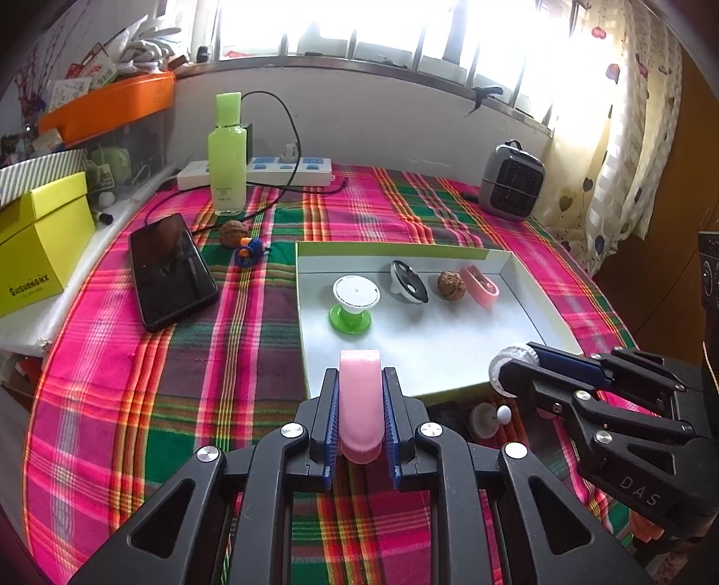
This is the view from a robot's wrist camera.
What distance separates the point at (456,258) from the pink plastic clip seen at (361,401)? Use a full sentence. The distance from the point at (456,258) to the pink plastic clip seen at (361,401) is 21.4 centimetres.
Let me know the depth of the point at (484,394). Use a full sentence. The point at (484,394) sits 18.1 centimetres from the camera.
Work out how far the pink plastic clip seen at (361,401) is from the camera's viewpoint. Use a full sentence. The photo places the pink plastic clip seen at (361,401) at a depth of 10.7 centimetres.
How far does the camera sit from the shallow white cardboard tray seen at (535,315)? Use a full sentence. The z-distance from the camera to the shallow white cardboard tray seen at (535,315) is 25.1 centimetres.
